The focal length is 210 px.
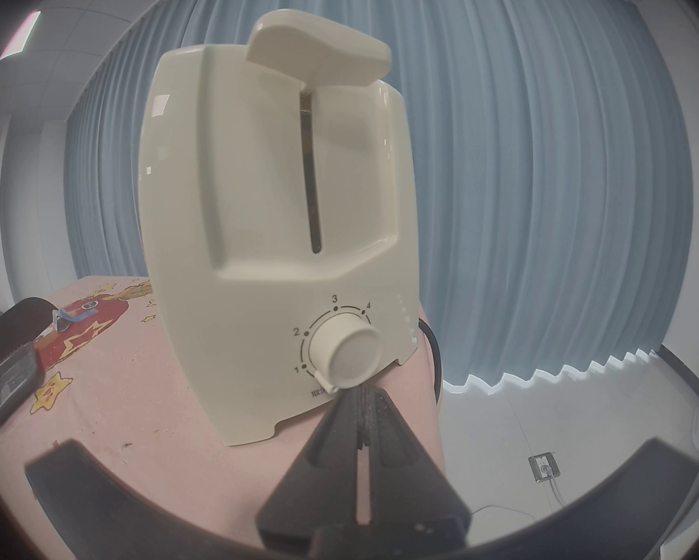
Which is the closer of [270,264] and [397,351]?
[270,264]

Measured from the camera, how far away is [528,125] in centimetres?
48.4

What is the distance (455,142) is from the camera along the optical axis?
590 mm

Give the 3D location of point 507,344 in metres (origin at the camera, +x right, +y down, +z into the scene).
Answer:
(0.684, 0.285, 0.754)

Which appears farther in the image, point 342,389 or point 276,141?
point 342,389

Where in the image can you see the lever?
(317,46)

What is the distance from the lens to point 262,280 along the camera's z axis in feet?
0.223

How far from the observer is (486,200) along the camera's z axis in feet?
2.032

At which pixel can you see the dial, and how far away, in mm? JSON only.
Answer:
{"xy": [345, 355], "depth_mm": 77}

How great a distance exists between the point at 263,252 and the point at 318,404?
7.0 centimetres

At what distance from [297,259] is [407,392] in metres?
0.091

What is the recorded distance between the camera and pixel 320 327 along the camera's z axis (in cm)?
8.0

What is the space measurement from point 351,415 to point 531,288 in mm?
960

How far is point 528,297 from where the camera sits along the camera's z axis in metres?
0.696

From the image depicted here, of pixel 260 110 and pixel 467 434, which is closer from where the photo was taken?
pixel 260 110

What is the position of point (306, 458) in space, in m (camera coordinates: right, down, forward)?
(-0.013, 0.052, 0.050)

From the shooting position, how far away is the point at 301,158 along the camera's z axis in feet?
0.227

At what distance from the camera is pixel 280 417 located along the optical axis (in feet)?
0.265
